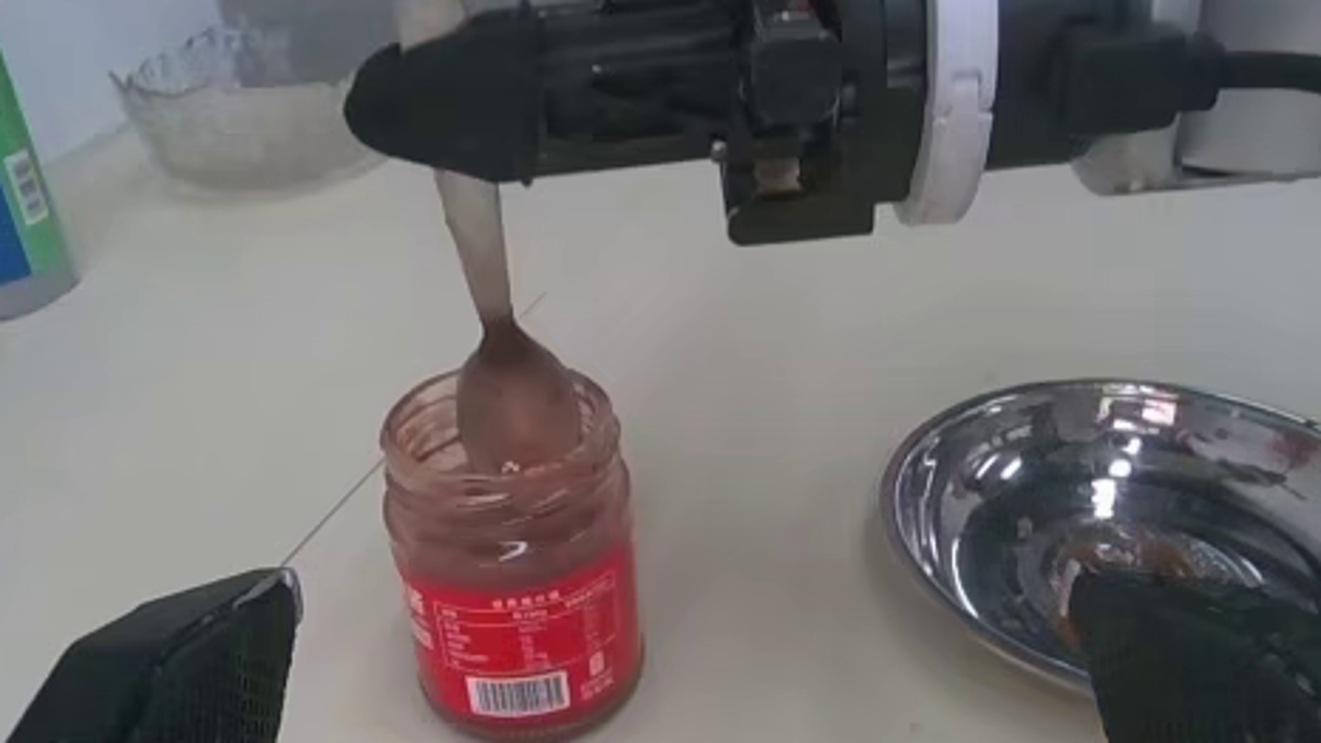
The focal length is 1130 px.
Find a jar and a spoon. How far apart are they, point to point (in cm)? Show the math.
Jar: at (514, 560), depth ≈ 23.8 cm
Spoon: at (514, 395), depth ≈ 23.5 cm
Gap in the image plane ≈ 3.5 cm
Depth gap = 23.8 - 23.5 = 0.3 cm
Total distance = √(gap in the image plane² + depth gap²) = √(3.5² + 0.3²) = 3.5 cm
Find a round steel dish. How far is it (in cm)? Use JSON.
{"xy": [1030, 483], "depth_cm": 31.4}
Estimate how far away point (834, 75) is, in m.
0.179
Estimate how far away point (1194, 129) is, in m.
0.188
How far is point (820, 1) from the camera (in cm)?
18.2
